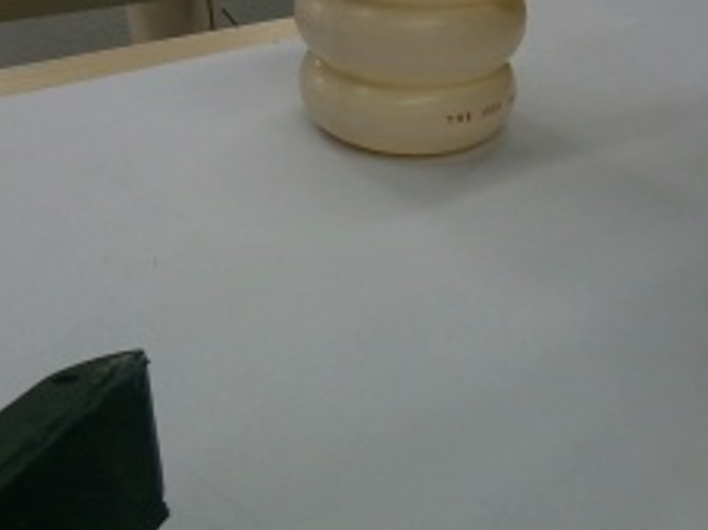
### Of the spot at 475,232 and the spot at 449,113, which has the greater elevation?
the spot at 449,113

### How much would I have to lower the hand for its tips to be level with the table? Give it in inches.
2.9 inches

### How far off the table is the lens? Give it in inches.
6.1 inches

